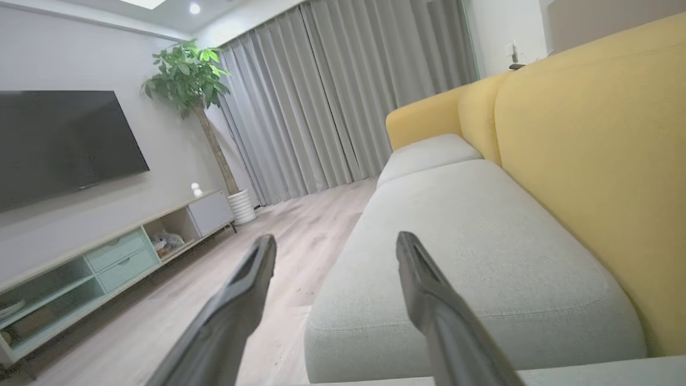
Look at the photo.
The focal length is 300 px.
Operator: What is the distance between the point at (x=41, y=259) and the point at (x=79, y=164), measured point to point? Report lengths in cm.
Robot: 69
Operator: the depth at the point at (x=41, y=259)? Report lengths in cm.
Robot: 176
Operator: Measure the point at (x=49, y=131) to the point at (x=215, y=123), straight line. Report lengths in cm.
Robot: 192
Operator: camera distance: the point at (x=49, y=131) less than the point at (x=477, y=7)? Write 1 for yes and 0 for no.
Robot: 1
